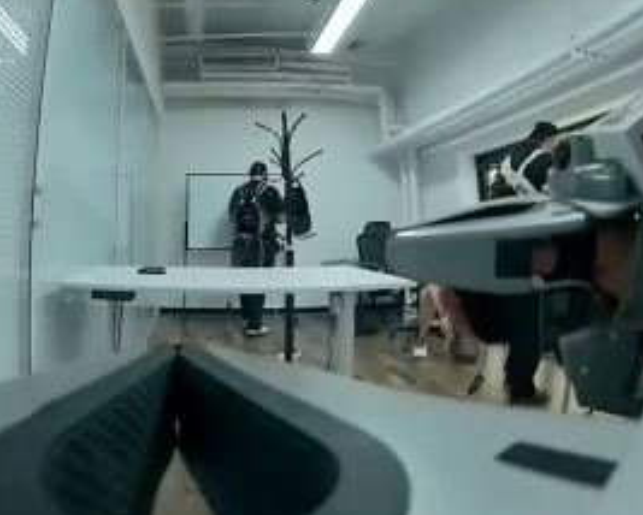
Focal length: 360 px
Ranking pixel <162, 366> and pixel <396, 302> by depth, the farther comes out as pixel <396, 302>.
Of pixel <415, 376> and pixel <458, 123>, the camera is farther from pixel <458, 123>.
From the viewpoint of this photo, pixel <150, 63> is 262 cm away.
